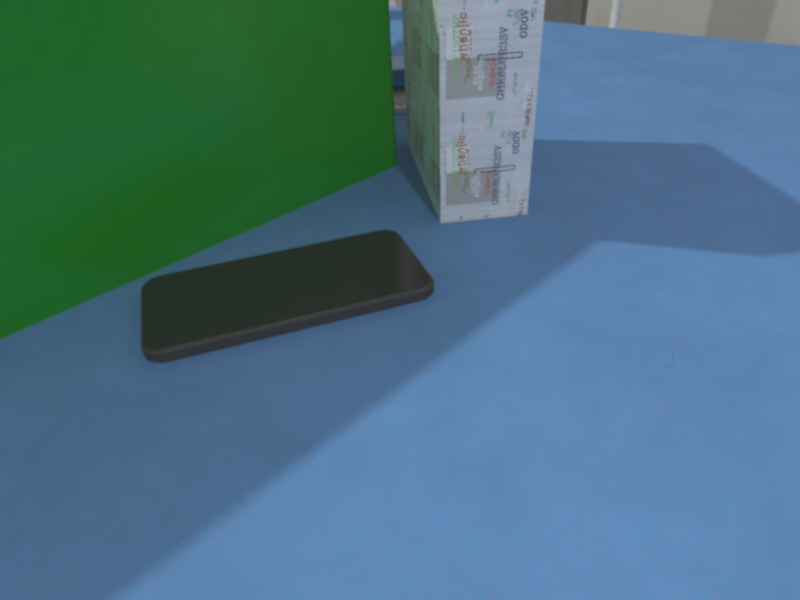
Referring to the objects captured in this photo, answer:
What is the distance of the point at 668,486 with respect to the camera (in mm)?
212

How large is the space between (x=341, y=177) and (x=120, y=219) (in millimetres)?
156

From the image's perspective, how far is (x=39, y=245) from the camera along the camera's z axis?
0.298 metres

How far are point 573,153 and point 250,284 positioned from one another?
0.921 ft

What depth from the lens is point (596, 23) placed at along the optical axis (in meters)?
4.346

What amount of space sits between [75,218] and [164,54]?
0.095m

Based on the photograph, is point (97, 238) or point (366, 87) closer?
point (97, 238)

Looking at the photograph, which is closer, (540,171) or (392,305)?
(392,305)

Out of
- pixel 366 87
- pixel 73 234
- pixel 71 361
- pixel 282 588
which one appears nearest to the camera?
pixel 282 588

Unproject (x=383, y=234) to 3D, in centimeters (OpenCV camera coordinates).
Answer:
(-1.0, -3.9, 35.6)

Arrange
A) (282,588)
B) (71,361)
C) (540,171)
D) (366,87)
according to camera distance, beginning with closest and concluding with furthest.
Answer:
(282,588) → (71,361) → (366,87) → (540,171)

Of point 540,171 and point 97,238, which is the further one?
point 540,171

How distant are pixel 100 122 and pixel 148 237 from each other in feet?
0.220

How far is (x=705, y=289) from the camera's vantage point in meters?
0.310

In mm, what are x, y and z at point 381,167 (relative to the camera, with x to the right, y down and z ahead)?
(-14, -99, 451)

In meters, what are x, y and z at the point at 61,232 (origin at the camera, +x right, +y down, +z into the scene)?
(-0.171, -0.034, 0.304)

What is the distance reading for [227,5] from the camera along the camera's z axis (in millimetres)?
321

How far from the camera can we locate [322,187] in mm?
417

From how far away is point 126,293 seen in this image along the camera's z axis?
0.331 meters

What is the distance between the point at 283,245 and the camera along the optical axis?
368mm

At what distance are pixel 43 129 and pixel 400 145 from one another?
27.8 centimetres

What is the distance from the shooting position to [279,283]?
31.7cm

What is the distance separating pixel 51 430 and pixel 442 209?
0.783 feet
